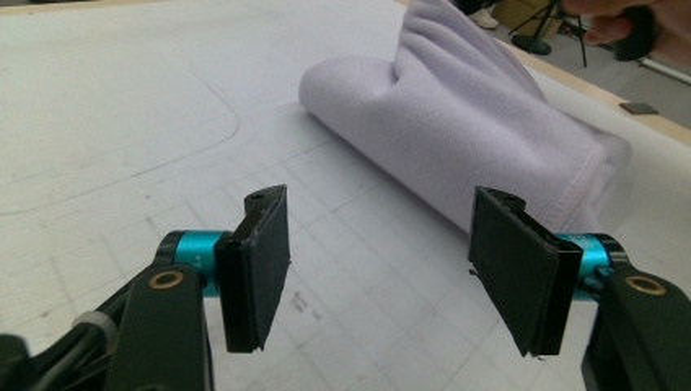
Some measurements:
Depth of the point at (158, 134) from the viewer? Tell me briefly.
215 millimeters.
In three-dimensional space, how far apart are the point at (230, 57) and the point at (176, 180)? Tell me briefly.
roughly 150 millimeters
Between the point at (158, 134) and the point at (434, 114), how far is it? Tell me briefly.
roughly 164 millimeters
